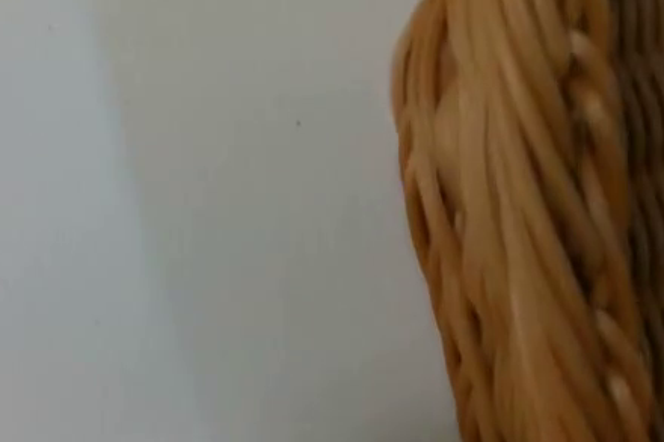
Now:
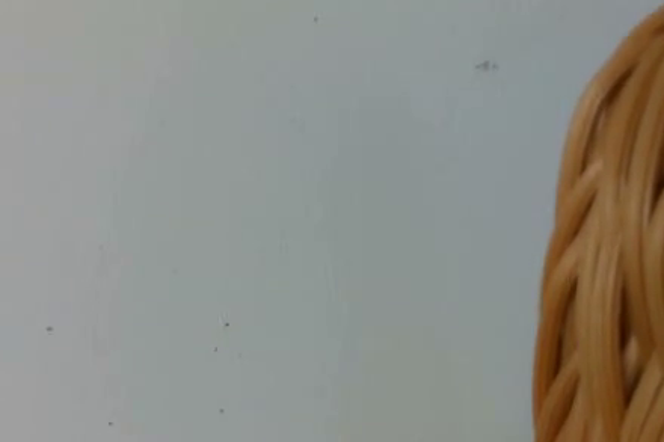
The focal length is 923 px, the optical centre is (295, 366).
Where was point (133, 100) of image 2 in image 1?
out of view
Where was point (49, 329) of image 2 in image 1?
out of view
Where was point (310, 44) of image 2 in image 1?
out of view
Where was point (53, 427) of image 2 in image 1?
out of view
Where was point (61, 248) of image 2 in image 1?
out of view
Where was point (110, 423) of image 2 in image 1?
out of view
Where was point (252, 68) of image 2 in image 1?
out of view
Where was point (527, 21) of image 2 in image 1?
out of view
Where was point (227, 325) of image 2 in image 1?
out of view
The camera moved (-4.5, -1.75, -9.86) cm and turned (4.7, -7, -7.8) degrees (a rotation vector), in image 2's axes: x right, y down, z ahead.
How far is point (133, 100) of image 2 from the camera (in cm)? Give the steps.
Match in image 1: out of view, so can't triangulate
Estimated depth ≈ 21.5 cm
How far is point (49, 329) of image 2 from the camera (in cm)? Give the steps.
Match in image 1: out of view, so can't triangulate
Estimated depth ≈ 21.6 cm
